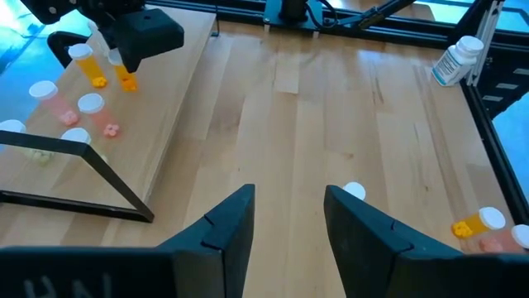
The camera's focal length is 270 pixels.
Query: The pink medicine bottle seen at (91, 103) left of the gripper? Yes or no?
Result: Yes
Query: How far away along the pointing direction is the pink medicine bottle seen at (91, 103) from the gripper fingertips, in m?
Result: About 0.213 m
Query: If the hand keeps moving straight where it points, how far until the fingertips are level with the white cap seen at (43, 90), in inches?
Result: About 8.8 in
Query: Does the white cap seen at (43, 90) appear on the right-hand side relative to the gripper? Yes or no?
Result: No
